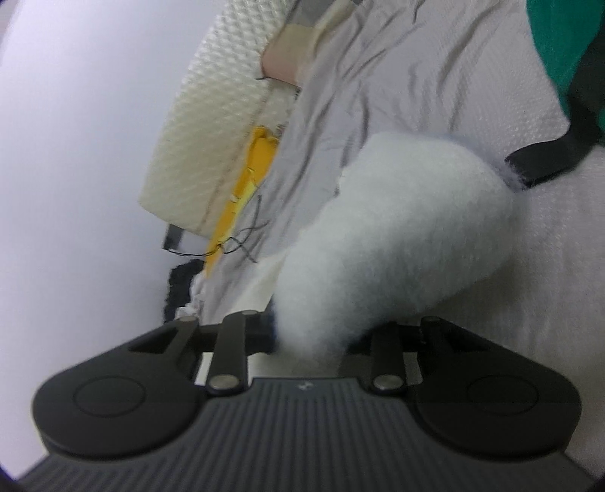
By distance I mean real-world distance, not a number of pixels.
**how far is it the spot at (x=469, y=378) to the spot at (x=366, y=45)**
I get 73.0 centimetres.

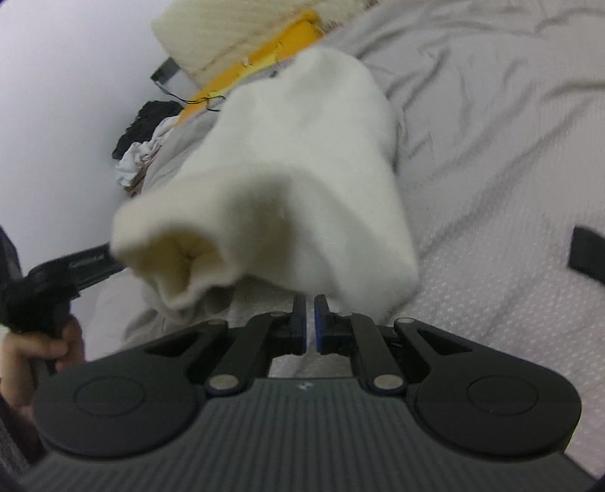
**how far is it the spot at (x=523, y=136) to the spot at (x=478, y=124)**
I get 5.6 centimetres.

